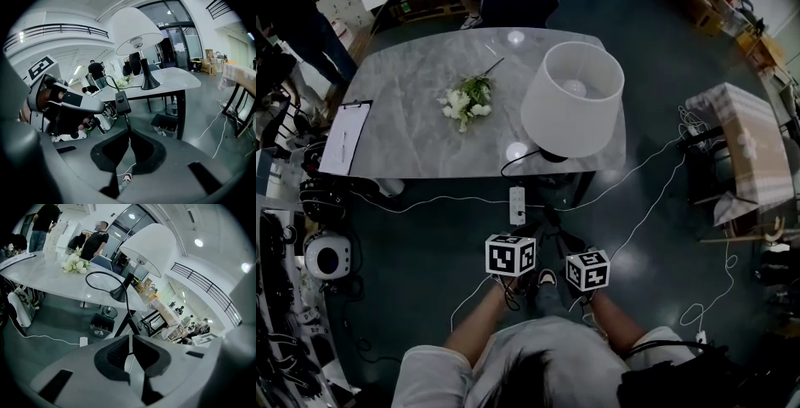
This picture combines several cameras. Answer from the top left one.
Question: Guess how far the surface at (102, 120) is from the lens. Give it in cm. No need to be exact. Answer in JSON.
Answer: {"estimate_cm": 102}

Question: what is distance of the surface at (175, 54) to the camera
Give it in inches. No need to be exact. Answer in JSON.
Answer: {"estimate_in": 84}

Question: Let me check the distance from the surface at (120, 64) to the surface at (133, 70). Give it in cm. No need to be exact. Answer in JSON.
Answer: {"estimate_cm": 193}

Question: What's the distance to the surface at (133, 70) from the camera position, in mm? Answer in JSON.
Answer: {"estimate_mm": 1720}

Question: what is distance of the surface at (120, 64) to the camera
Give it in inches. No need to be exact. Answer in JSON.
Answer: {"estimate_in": 123}

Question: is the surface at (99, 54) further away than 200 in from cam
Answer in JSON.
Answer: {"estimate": false}

